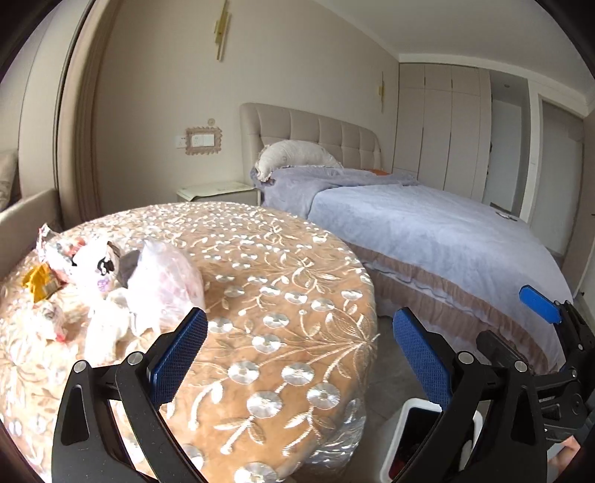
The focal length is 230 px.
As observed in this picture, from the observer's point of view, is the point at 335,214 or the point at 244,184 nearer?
the point at 335,214

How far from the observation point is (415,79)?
2.462 metres

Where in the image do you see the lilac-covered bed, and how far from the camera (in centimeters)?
[427, 230], 77.5 centimeters

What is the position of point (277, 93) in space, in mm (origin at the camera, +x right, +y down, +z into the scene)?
(-177, -1295, 1587)

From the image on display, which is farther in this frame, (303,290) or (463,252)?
(463,252)

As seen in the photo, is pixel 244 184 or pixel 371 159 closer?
pixel 244 184

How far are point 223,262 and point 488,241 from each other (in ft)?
3.030

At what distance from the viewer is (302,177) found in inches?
52.58

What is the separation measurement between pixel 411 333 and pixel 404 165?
3.652 meters

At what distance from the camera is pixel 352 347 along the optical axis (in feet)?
0.631

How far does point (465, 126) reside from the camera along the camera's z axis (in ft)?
7.219

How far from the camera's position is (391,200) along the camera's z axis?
1.090 metres

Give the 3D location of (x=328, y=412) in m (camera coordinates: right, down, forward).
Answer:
(0.021, 0.116, 0.132)

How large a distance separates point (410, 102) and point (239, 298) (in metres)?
3.795

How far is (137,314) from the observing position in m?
0.186

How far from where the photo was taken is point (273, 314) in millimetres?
235

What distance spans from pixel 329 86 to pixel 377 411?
2540mm

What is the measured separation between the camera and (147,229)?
435mm
